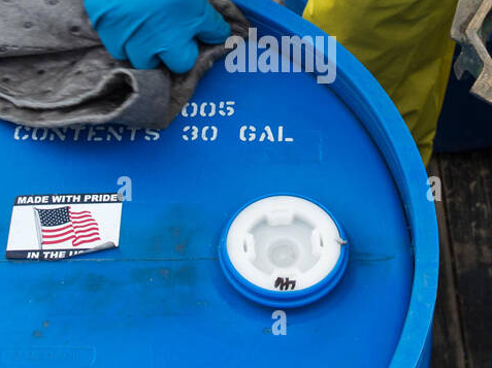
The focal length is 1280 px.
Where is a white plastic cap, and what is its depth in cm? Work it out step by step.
Location: (284, 249)
Edge pixels: (223, 247), (346, 251)
Span in pixels = √((346 - 223)² + (251 - 247)²) = 123 px
True span ≈ 8.5 cm
Distance from the camera = focal length · true span / span in pixels = 1280 · 8.5 / 123 = 88.5 cm
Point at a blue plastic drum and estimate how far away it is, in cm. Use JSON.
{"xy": [64, 287], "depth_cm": 88.7}
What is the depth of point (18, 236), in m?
0.906
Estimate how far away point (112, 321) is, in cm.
87.3
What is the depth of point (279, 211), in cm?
90.5
